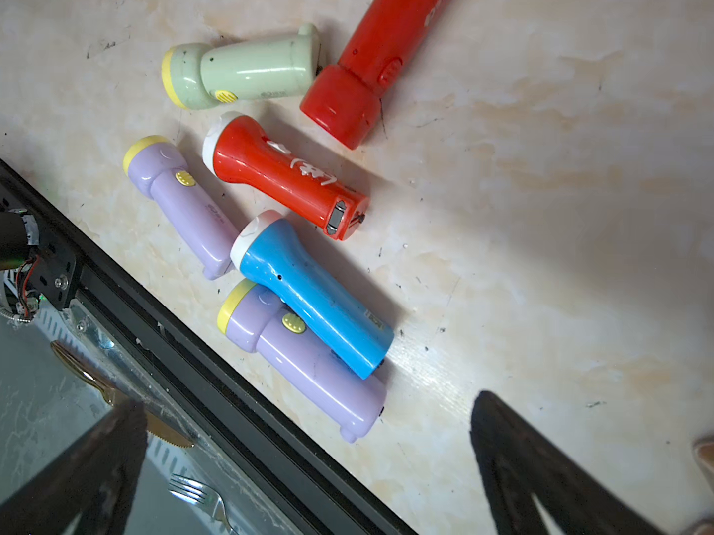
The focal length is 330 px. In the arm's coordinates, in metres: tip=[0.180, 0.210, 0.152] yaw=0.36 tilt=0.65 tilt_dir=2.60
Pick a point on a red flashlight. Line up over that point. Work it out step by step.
Red flashlight: at (242, 155)
Where the gripper would land: (401, 314)
Gap right in the picture ~ -0.096 m
Gap up in the picture ~ 0.099 m
Picture right, in the arm's axes = (cos(yaw), sin(yaw)) = (cos(0.36), sin(0.36)) = (0.936, 0.352)
Picture up, in the arm's axes = (-sin(yaw), cos(yaw)) = (-0.352, 0.936)
Move = gap right * picture right + gap up * picture up = -0.096 * (0.936, 0.352) + 0.099 * (-0.352, 0.936) = (-0.125, 0.059) m
Target = tip + move = (0.180, 0.210) + (-0.125, 0.059) = (0.055, 0.269) m
Distance to move = sqrt((-0.125)**2 + 0.059**2) = 0.138 m
Lined up before the move (within 0.02 m)? 0.138 >= 0.02, so no
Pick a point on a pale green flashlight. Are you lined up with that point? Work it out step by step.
Pale green flashlight: at (268, 68)
Where the gripper would land: (401, 314)
Gap right in the picture ~ -0.079 m
Gap up in the picture ~ 0.154 m
Picture right, in the arm's axes = (cos(yaw), sin(yaw)) = (cos(0.36), sin(0.36)) = (0.936, 0.352)
Picture up, in the arm's axes = (-sin(yaw), cos(yaw)) = (-0.352, 0.936)
Move = gap right * picture right + gap up * picture up = -0.079 * (0.936, 0.352) + 0.154 * (-0.352, 0.936) = (-0.128, 0.116) m
Target = tip + move = (0.180, 0.210) + (-0.128, 0.116) = (0.052, 0.326) m
Distance to move = sqrt((-0.128)**2 + 0.116**2) = 0.173 m
Lined up (within 0.02 m)? 0.173 >= 0.02, so no
